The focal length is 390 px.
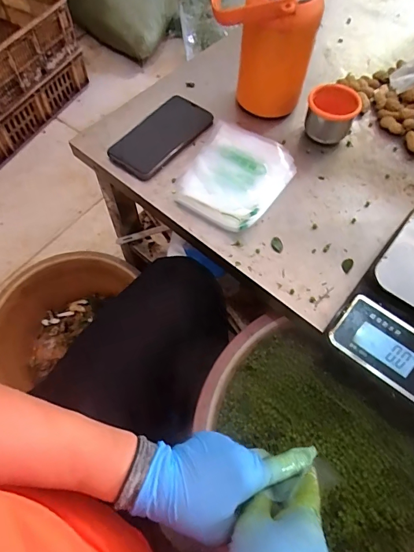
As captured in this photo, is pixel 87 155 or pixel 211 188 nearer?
pixel 211 188

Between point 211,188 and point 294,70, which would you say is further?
point 294,70

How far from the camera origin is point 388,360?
393 mm

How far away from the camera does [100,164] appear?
544 millimetres

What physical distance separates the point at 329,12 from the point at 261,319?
60.2 cm

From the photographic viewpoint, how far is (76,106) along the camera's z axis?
53.47 inches

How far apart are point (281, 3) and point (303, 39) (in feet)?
0.186

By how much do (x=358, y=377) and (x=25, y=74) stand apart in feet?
3.992

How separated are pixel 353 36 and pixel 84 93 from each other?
0.967 m

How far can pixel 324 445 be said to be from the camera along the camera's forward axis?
472 millimetres

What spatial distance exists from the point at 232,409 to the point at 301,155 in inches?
14.29

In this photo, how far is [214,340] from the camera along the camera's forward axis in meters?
0.540

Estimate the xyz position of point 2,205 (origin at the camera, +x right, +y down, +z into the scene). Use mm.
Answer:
(-587, -203, 1130)

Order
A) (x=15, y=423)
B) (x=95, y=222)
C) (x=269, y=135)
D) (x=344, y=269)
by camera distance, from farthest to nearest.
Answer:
(x=95, y=222), (x=269, y=135), (x=344, y=269), (x=15, y=423)

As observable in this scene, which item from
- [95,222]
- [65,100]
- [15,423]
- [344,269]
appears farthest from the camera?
[65,100]

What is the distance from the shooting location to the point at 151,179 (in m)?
0.534

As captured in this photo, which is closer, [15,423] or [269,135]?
[15,423]

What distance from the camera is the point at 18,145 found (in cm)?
122.4

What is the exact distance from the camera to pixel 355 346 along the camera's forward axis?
401 mm

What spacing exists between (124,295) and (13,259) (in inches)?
25.69

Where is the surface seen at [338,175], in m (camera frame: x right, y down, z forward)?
(0.182, -0.139, 0.544)

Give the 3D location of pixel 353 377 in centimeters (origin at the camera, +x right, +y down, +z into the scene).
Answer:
(18.0, 12.5, 48.4)

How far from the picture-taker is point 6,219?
1100 millimetres
